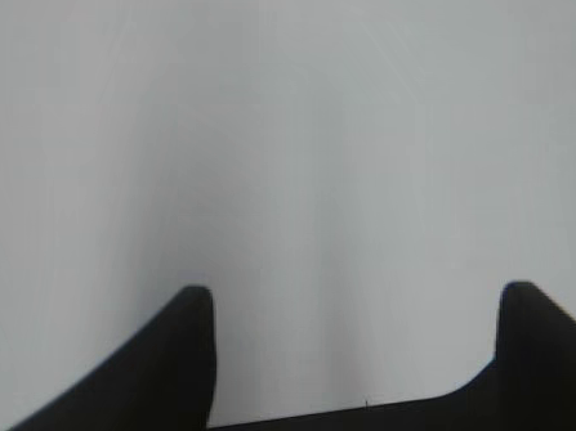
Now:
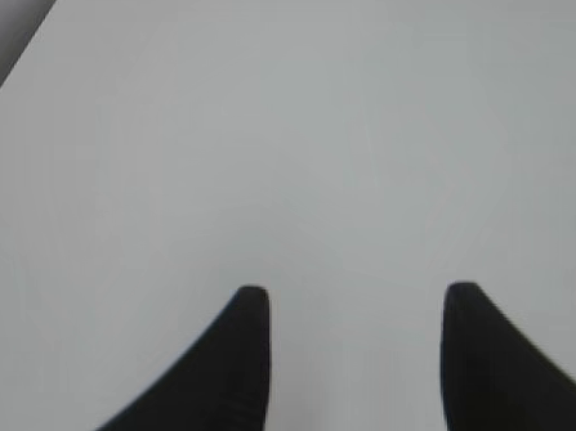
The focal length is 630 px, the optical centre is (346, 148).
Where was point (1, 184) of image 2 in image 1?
out of view
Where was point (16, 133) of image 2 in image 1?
out of view
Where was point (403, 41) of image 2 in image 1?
out of view
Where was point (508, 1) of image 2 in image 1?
out of view
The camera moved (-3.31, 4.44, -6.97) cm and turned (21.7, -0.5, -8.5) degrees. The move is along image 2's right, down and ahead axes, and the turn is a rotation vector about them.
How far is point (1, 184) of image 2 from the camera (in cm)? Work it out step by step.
In image 1: out of view, so can't triangulate
Depth by eye ≈ 38.9 cm
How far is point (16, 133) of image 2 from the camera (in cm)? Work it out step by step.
In image 1: out of view, so can't triangulate
Depth by eye ≈ 42.3 cm
